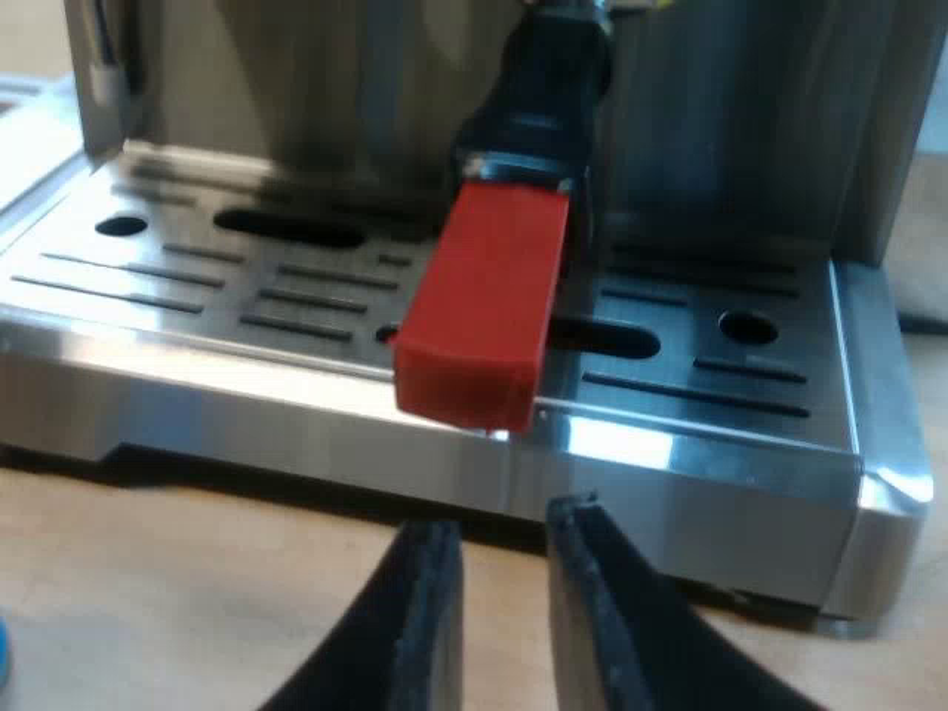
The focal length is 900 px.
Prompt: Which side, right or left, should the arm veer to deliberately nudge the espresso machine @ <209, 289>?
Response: left

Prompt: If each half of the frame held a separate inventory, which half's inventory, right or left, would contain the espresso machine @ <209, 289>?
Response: left

